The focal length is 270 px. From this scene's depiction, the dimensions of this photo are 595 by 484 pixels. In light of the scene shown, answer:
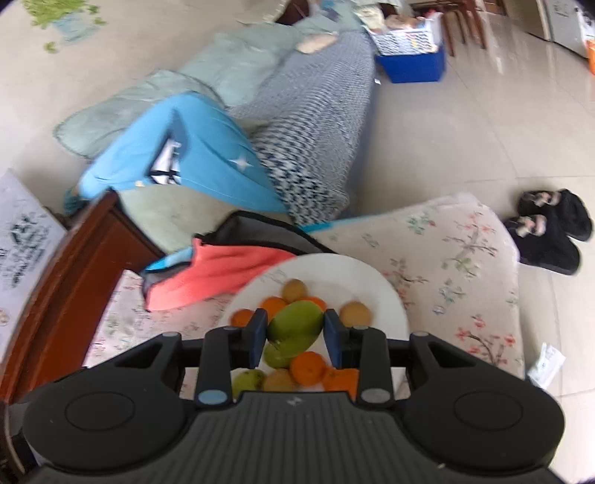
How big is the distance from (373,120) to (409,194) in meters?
0.591

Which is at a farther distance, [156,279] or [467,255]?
[156,279]

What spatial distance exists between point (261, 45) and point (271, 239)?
130.2 centimetres

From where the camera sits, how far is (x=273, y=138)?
485 mm

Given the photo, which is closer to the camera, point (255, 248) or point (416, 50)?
point (255, 248)

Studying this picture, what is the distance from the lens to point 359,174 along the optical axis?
772 mm

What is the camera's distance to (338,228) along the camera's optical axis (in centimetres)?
33.7

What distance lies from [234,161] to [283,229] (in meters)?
0.113

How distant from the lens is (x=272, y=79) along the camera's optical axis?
3.286ft

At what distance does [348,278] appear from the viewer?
265 millimetres

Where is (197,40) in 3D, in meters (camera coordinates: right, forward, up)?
(-0.494, 1.063, 1.075)

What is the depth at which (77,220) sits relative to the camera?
42.7cm

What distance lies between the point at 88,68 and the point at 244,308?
1069 mm

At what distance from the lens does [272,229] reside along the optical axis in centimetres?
37.9

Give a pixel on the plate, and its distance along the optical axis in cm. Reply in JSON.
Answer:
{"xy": [391, 309], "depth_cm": 22.1}

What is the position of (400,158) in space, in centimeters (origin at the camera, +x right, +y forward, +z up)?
(38.0, 89.8, 32.6)

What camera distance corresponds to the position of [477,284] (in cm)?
20.5

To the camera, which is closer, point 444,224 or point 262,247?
point 444,224
